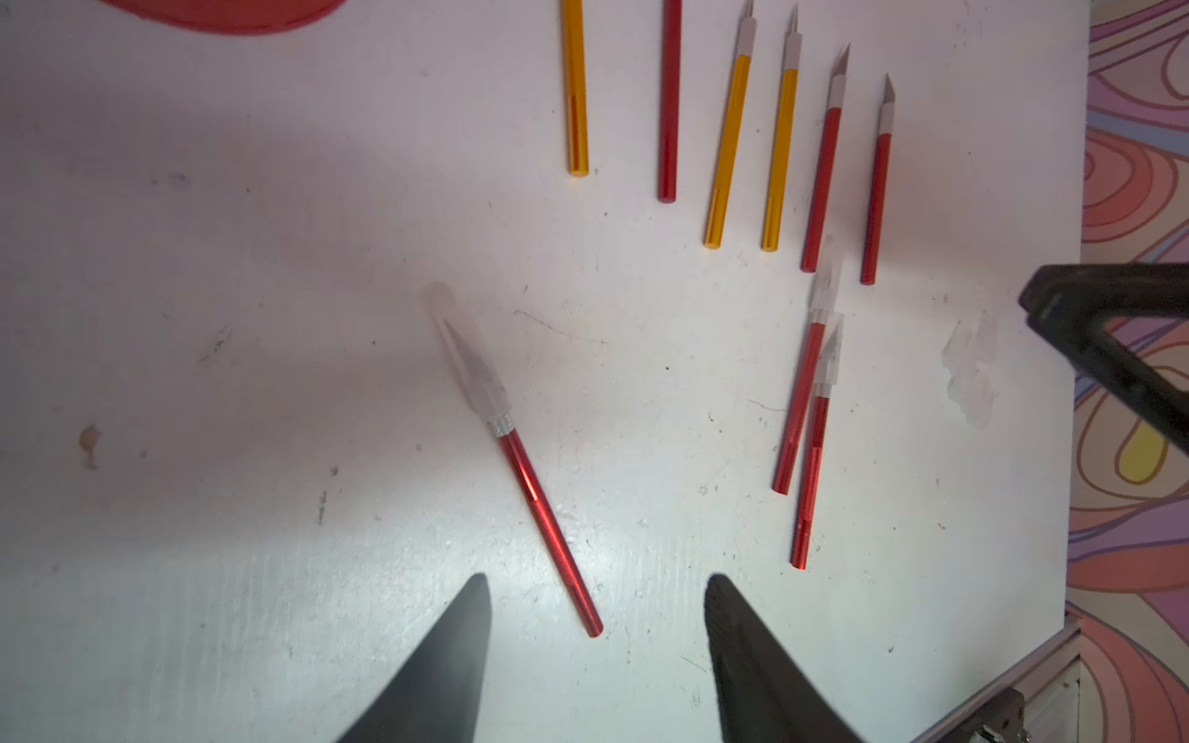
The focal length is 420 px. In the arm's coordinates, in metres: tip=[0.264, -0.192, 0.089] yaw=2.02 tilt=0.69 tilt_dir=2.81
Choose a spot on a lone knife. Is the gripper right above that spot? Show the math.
Lone knife: pixel (536, 512)
Where the gripper would land: (499, 506)
Error right in the picture ≈ 0.013 m
Error up in the picture ≈ -0.002 m
Picture right, in the arm's axes = (cos(yaw), sin(yaw)) = (cos(2.02), sin(2.02)) = (-0.434, 0.901)
Picture up, in the arm's axes = (-sin(yaw), cos(yaw)) = (-0.901, -0.434)
Move = error right * picture right + error up * picture up = 0.013 * (-0.434, 0.901) + (-0.002) * (-0.901, -0.434) = (-0.004, 0.013) m
Target = tip + move = (0.264, -0.192) + (-0.004, 0.013) = (0.260, -0.179) m
Length of the move = sqrt((-0.004)^2 + 0.013^2) = 0.014 m
Lined up (within 0.02 m)? 0.014 < 0.02, so yes
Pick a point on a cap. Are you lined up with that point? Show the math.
Cap: pixel (473, 361)
Where the gripper would land: (499, 506)
Error right in the picture ≈ -0.010 m
Error up in the picture ≈ 0.053 m
Picture right, in the arm's axes = (cos(yaw), sin(yaw)) = (cos(2.02), sin(2.02)) = (-0.434, 0.901)
Picture up, in the arm's axes = (-sin(yaw), cos(yaw)) = (-0.901, -0.434)
Move = error right * picture right + error up * picture up = -0.010 * (-0.434, 0.901) + 0.053 * (-0.901, -0.434) = (-0.043, -0.032) m
Target = tip + move = (0.264, -0.192) + (-0.043, -0.032) = (0.221, -0.224) m
Length of the move = sqrt((-0.043)^2 + (-0.032)^2) = 0.054 m
Lined up (within 0.02 m)? 0.054 >= 0.02, so no
